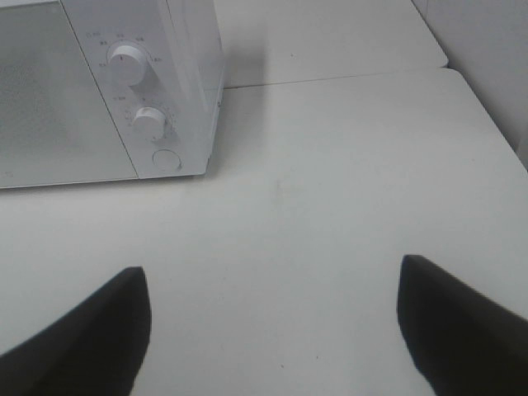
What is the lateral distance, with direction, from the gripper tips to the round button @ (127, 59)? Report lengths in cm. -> left: 13.1
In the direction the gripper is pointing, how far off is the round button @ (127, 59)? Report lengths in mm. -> 335
